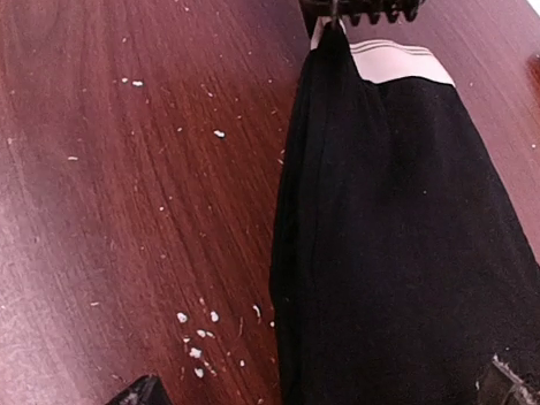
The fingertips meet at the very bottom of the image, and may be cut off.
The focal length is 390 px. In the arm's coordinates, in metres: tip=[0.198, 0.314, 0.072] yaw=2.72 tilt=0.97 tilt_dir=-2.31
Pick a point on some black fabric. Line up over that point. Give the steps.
Black fabric: pixel (408, 279)
Where the gripper would land: (261, 395)
Gap right in the picture ≈ 0.070 m
Gap up in the picture ≈ 0.056 m
Picture right, in the arm's axes = (cos(yaw), sin(yaw)) = (cos(2.72), sin(2.72)) = (-0.912, 0.409)
Picture up, in the arm's axes = (-sin(yaw), cos(yaw)) = (-0.409, -0.912)
Move = gap right · picture right + gap up · picture up = 0.070 · (-0.912, 0.409) + 0.056 · (-0.409, -0.912) = (-0.087, -0.022) m
Goal = tip + move = (0.198, 0.314) + (-0.087, -0.022) = (0.111, 0.292) m
Length of the move = √((-0.087)² + (-0.022)²) = 0.090 m
Lined up already (within 0.02 m)? 0.090 ≥ 0.02, so no
